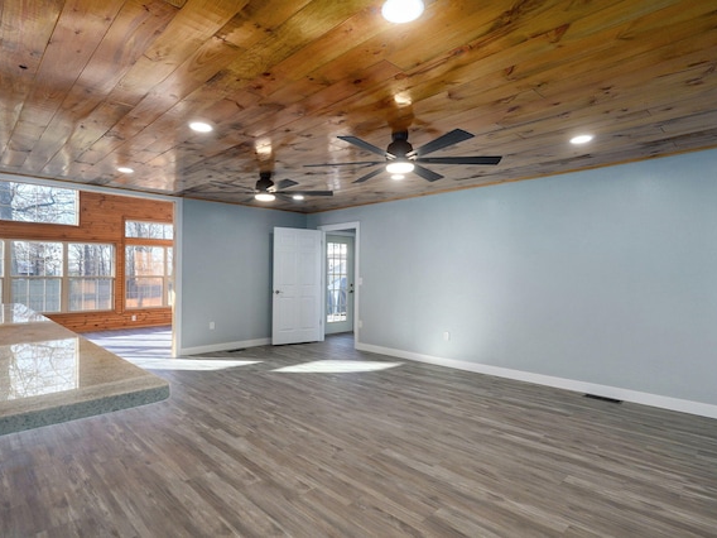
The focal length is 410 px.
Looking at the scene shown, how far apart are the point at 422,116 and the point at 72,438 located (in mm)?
3487

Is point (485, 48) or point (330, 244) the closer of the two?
point (485, 48)

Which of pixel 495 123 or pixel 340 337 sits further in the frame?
pixel 340 337

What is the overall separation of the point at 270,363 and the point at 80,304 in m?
5.12

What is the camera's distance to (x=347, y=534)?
2.01 m

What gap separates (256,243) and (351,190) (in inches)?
85.7

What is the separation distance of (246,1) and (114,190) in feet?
15.5

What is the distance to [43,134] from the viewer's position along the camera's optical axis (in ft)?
10.7

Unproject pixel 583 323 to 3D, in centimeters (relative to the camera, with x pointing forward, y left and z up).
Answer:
(444, -238, -58)

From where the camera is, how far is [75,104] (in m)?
2.67

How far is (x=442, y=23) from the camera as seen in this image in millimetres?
1819

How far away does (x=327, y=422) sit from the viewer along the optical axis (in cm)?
345

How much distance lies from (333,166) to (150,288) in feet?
22.4

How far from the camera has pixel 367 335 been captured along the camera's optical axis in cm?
660

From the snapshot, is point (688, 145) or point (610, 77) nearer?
point (610, 77)

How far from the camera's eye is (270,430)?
327cm

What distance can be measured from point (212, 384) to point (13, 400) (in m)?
4.02

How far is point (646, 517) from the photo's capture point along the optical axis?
2216mm

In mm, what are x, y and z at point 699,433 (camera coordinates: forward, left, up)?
(3354, -2707, -1307)

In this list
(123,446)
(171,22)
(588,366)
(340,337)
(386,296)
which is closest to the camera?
(171,22)

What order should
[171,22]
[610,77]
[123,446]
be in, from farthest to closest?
[123,446] → [610,77] → [171,22]

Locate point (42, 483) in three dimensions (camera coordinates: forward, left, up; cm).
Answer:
(240, 188, -127)

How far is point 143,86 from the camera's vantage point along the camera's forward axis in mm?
2410
